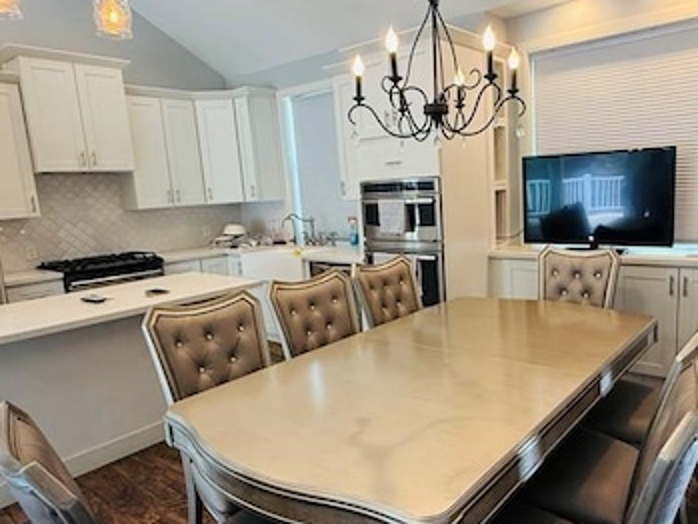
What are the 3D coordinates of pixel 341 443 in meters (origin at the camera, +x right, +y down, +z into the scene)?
(-0.01, 0.49, 1.44)

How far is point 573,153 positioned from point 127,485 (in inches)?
142

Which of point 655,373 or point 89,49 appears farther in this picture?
point 89,49

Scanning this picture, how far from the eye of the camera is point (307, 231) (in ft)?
19.2

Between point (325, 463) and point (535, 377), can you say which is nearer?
point (325, 463)

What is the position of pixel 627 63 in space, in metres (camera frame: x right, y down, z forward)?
(2.02, -1.44, 3.59)

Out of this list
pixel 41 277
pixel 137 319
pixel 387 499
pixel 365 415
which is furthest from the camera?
pixel 41 277

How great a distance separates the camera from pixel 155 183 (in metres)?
5.53

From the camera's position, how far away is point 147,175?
5478 mm

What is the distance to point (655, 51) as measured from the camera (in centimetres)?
344

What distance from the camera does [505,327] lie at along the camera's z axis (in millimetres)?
2360

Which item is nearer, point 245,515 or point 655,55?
point 245,515

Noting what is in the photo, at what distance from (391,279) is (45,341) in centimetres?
182

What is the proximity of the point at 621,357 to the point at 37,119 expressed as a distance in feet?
15.6

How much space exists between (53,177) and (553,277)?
176 inches

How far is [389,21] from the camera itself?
4359 mm

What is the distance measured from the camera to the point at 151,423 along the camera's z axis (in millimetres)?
3430

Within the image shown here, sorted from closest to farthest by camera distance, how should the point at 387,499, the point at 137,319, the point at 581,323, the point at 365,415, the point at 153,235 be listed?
the point at 387,499
the point at 365,415
the point at 581,323
the point at 137,319
the point at 153,235

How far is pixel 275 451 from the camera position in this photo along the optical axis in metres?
1.44

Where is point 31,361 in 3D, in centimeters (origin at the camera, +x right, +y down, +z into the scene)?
(-157, 51, 296)

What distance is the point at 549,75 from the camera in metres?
4.02

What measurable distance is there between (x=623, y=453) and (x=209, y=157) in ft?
16.6

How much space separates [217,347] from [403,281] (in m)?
1.15
